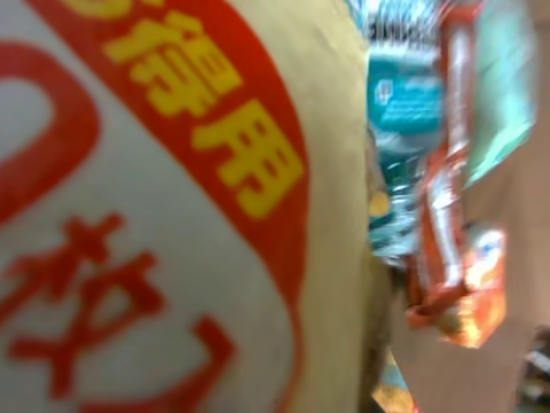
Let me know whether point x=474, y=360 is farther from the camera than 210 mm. Yes
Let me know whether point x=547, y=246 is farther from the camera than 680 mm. No
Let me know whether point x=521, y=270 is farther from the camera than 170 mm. Yes
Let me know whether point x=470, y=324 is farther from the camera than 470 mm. No
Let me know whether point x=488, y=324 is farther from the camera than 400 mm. No
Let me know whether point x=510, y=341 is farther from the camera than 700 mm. No
